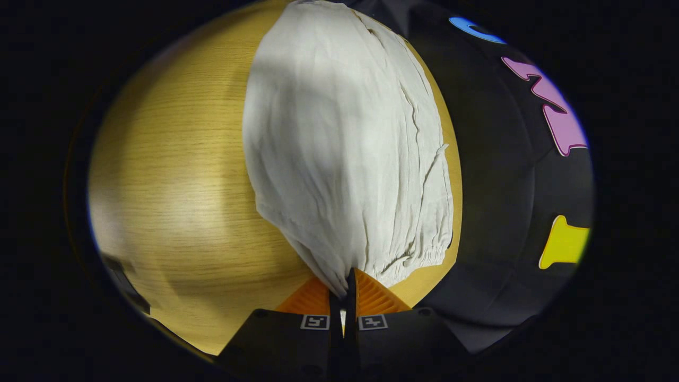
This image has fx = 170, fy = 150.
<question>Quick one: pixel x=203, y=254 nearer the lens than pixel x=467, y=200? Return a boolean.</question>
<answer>true</answer>
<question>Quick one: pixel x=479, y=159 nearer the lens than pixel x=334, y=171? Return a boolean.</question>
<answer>false</answer>
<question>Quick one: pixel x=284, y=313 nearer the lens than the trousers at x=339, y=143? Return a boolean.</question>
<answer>true</answer>
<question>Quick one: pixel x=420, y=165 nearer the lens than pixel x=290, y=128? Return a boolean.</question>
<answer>false</answer>
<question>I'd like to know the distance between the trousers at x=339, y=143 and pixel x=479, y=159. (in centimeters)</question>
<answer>Looks like 44.3 centimeters.</answer>
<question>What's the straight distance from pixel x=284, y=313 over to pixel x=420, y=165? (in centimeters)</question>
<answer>Somewhere around 24.9 centimeters.</answer>
